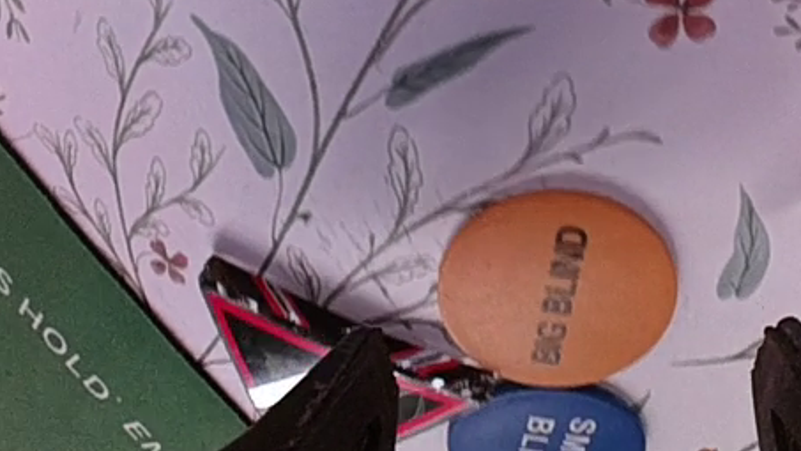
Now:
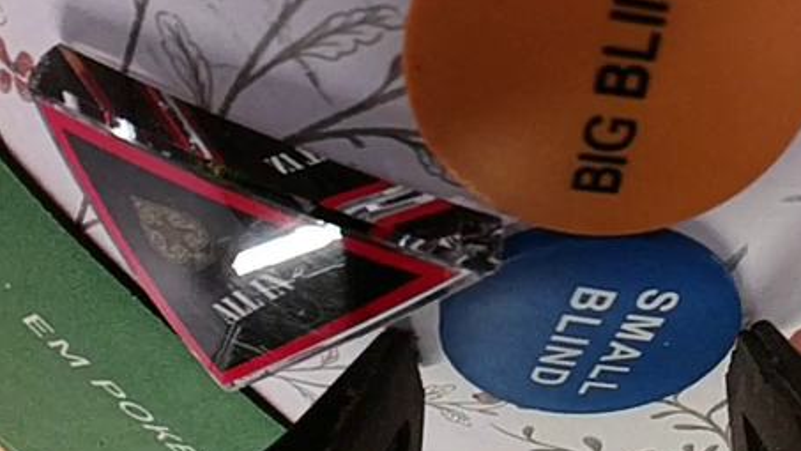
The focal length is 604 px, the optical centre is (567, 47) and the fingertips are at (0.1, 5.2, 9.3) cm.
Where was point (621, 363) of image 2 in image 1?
out of view
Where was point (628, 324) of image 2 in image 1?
[567, 441]
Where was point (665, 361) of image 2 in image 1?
out of view
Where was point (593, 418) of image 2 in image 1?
out of view
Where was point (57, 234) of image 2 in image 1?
[181, 368]
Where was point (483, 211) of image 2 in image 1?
[481, 368]
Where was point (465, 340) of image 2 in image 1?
[464, 450]
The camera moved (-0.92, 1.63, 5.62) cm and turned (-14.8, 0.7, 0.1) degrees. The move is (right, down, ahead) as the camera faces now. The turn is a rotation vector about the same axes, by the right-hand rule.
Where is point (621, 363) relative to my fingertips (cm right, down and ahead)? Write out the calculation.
Same point in image 1: out of view, so can't triangulate
Depth by eye ≈ 8.9 cm
Right of the camera ≈ 0.9 cm
Down from the camera ≈ 5.1 cm
From the fingertips = (right, down, depth) − fingertips = (0.9, 5.1, 8.9) − (0.1, 5.2, 9.3) = (0.8, -0.1, -0.4) cm
Is that point where the fingertips would close? yes
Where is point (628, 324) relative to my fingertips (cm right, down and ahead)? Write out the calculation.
Same point in image 1: (567, 441)
Lens distortion: too large to triangulate
Depth by eye ≈ 8.4 cm
Right of the camera ≈ 0.9 cm
Down from the camera ≈ 4.2 cm
From the fingertips = (right, down, depth) − fingertips = (0.9, 4.2, 8.4) − (0.1, 5.2, 9.3) = (0.8, -1.0, -0.9) cm
Is that point where the fingertips would close? maybe
